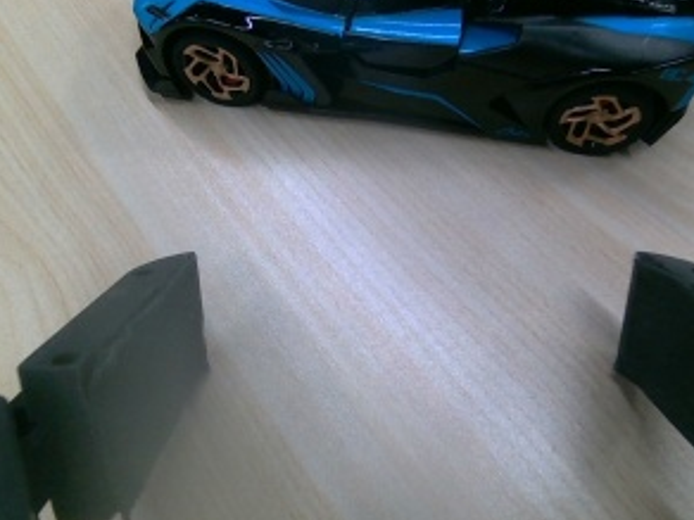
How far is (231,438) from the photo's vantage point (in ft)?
0.315

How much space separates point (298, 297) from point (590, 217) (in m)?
0.068

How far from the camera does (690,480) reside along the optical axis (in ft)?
0.292

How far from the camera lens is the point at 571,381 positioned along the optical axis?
0.098 meters

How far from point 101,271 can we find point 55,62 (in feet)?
0.233

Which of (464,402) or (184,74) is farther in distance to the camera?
(184,74)

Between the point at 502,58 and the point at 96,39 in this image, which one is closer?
the point at 502,58

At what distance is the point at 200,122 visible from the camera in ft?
0.434

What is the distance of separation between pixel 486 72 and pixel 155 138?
0.081m

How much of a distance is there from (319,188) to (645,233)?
2.92 inches

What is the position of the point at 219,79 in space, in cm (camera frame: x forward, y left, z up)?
(12.8, 3.1, 4.5)

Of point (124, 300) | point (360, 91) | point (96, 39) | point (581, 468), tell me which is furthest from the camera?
point (96, 39)

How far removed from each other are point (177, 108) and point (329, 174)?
0.046 metres

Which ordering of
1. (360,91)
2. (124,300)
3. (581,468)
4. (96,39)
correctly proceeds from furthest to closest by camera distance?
1. (96,39)
2. (360,91)
3. (581,468)
4. (124,300)

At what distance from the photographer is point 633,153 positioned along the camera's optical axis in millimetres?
122

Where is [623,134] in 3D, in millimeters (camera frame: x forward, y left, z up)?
(115, -63, 29)

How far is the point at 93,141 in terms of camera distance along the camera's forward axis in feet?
0.429

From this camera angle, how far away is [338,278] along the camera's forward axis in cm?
11.0

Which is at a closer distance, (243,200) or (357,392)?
(357,392)

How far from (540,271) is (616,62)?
4.5 cm

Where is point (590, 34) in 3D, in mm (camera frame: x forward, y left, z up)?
(101, -49, 45)

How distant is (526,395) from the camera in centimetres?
9.7

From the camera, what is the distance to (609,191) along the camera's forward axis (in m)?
0.118
